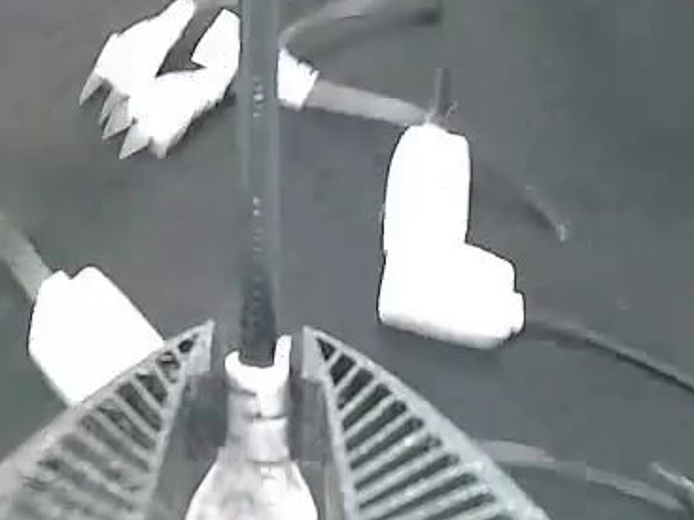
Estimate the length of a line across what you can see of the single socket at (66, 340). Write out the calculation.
True size ≈ 3.8 cm
Opposite edges: (35, 364), (125, 296)
Size in the image = sqrt((125 - 35)^2 + (364 - 296)^2) = 113 px
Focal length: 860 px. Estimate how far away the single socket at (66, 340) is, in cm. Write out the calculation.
Distance = focal length * true size / size in the image = 860 * 3.8 / 113 = 28.9 cm
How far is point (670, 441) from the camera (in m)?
0.33
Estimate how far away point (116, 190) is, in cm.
33.2
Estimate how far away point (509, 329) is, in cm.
33.4
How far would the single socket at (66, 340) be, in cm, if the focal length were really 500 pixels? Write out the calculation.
Distance = focal length * true size / size in the image = 500 * 3.8 / 113 = 16.8 cm
